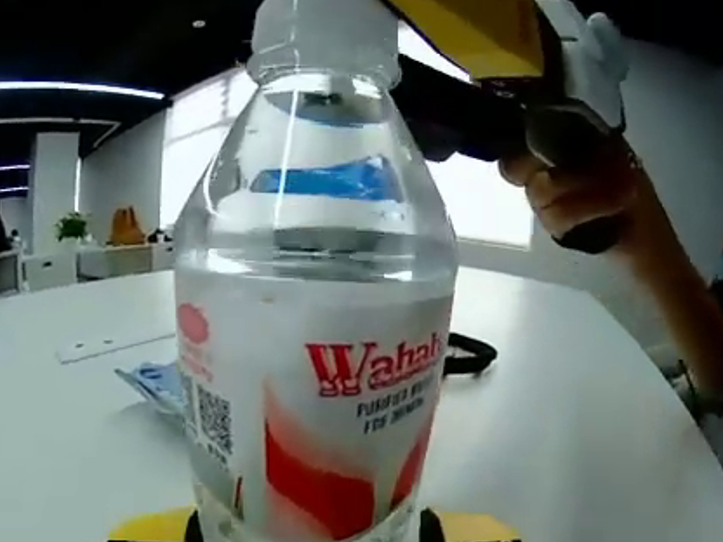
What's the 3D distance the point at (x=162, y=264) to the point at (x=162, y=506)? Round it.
That's roughly 344 centimetres.

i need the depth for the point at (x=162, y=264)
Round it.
Somewhere near 309 centimetres.

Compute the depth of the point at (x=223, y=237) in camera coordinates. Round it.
About 6 centimetres from the camera.

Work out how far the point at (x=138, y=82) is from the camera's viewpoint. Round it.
Its depth is about 348 centimetres.

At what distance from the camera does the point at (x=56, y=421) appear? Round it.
Looks like 18 centimetres.

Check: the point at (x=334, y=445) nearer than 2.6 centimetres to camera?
No

